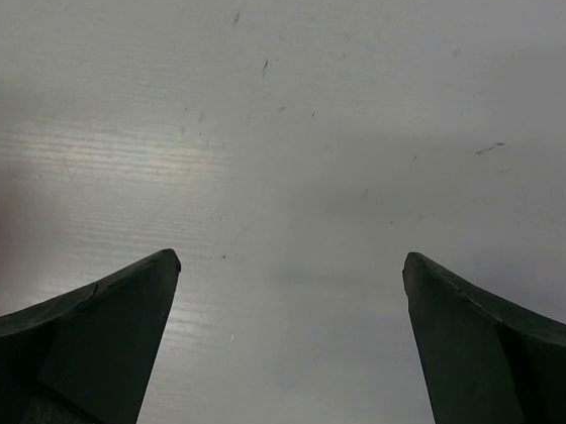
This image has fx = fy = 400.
Find the depth of the surface at (389, 388).
Approximately 243mm
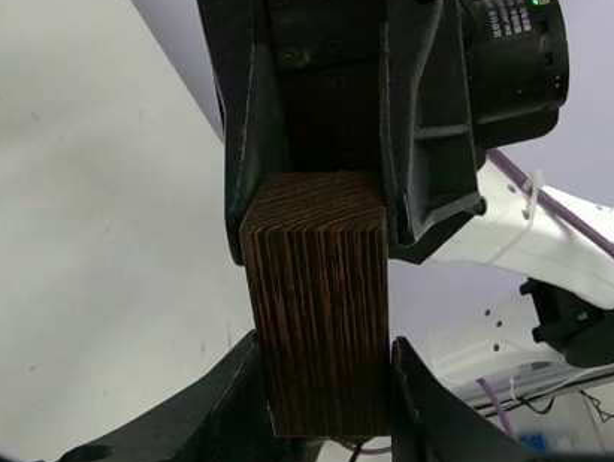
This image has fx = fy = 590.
Find the depth of the surface at (247, 364).
Approximately 118mm
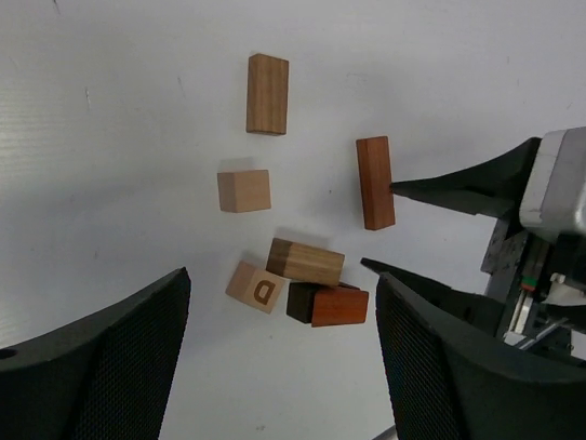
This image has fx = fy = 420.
Find the depth of the surface at (354, 292).
Approximately 370mm
